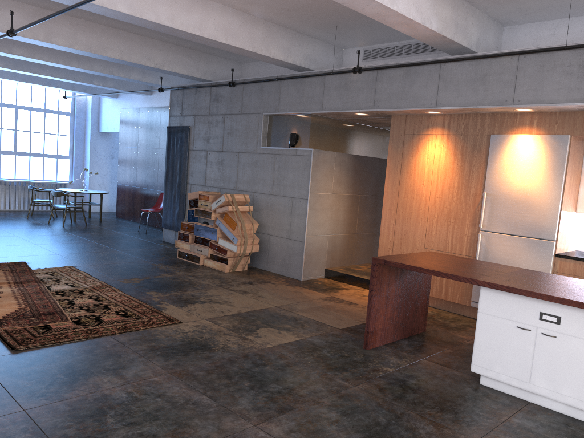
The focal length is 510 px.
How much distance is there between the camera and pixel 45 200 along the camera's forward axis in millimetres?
13526

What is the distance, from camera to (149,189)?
13.6m

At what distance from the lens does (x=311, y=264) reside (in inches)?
330

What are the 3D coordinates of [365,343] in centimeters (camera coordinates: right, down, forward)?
(54, 116, 520)

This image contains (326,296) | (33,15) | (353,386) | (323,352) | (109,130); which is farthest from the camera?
(109,130)

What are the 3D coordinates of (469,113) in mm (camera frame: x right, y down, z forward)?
(2057, -1546, 6682)

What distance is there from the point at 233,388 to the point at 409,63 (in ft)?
15.9

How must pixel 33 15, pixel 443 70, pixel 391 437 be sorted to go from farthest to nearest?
pixel 33 15 > pixel 443 70 > pixel 391 437

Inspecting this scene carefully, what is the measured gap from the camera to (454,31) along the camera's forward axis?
19.8 ft

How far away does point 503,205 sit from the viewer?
6.37 metres

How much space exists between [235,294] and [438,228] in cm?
298

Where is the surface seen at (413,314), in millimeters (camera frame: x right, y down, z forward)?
(1136, 962, 5749)

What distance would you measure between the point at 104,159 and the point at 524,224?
13609 millimetres

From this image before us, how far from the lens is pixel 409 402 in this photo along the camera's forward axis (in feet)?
13.3

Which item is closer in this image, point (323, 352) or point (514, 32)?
point (323, 352)

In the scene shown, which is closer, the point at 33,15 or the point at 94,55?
the point at 33,15

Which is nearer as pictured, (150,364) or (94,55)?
(150,364)

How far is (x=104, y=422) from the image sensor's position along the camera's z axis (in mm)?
3348

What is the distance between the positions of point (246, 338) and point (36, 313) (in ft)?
7.50

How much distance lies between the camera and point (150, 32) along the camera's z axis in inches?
349

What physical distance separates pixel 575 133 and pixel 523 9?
5.58 ft

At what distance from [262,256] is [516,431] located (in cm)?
583

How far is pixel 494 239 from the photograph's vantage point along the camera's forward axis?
21.2ft
